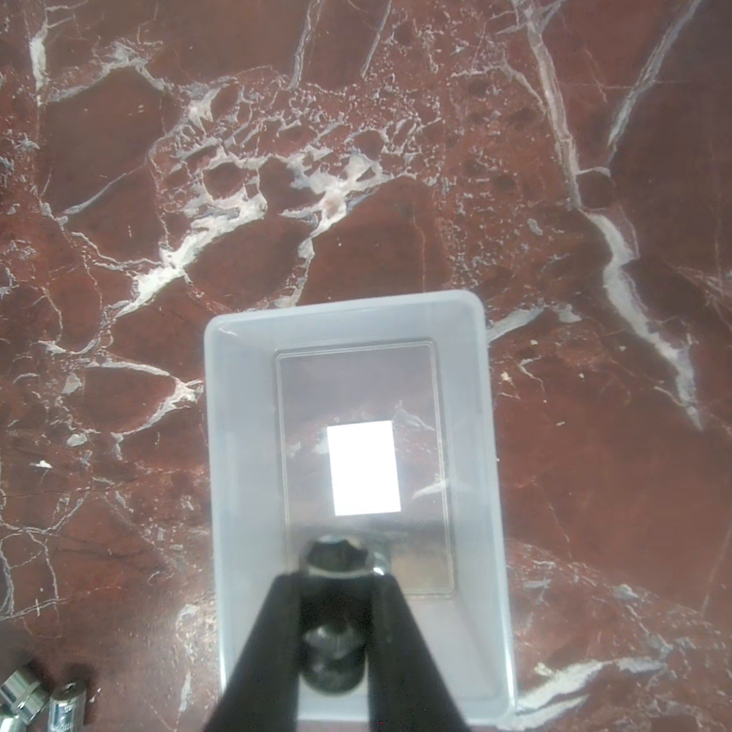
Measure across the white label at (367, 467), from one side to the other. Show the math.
True span ≈ 3.6 cm
Opposite edges: (330, 472), (395, 465)
Span in the image = √((395 - 330)² + (472 - 465)²) = 65 px
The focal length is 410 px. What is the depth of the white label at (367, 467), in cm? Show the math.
Distance = focal length × true span / span in the image = 410 × 3.6 / 65 = 22.7 cm
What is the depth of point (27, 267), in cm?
26.3
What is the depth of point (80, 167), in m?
0.262
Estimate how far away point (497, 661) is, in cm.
15.3
